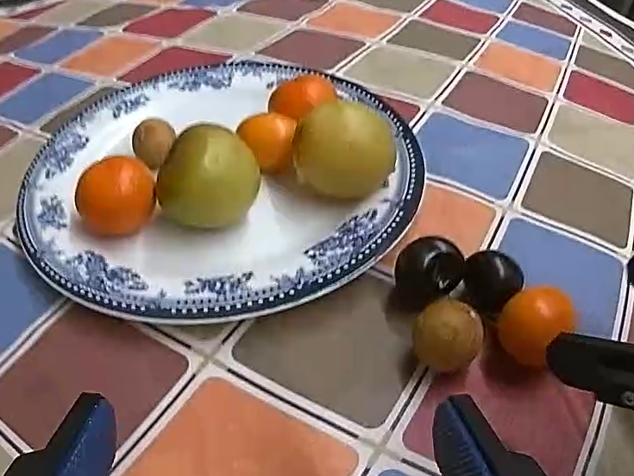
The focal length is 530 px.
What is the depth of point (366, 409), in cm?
19.0
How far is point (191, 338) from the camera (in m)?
0.215
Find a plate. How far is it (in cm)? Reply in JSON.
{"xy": [297, 244], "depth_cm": 24.3}
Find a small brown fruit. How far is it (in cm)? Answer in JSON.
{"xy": [450, 333], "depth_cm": 18.3}
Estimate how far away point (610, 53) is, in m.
0.410
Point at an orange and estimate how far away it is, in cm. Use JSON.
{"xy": [115, 193], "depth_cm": 23.3}
